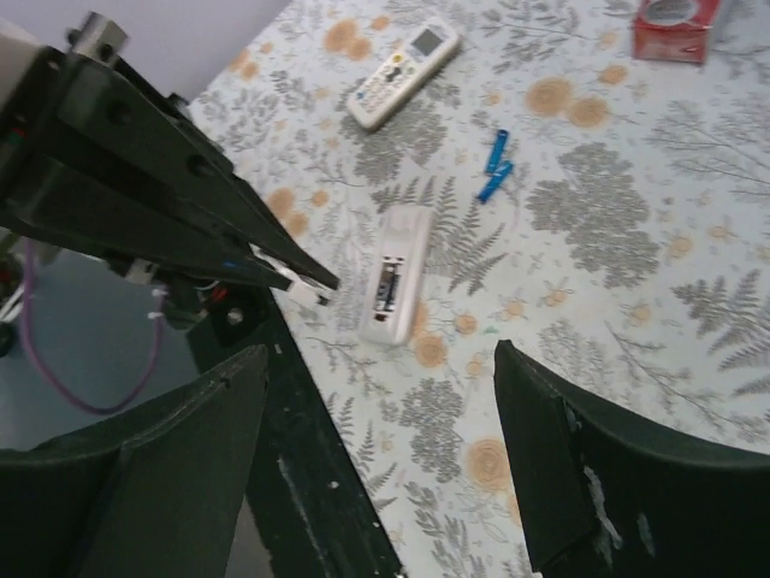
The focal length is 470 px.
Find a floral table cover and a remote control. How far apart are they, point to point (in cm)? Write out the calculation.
Floral table cover: at (616, 258), depth ≈ 36.9 cm
Remote control: at (428, 48), depth ≈ 47.4 cm
Difference in the image plane ≈ 25.9 cm
Depth difference = 47.4 − 36.9 = 10.5 cm
Straight-line distance = √(difference in the image plane² + depth difference²) = √(25.9² + 10.5²) = 27.9 cm
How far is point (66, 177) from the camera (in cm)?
14.8
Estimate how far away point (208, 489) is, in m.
0.10
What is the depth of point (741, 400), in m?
0.31
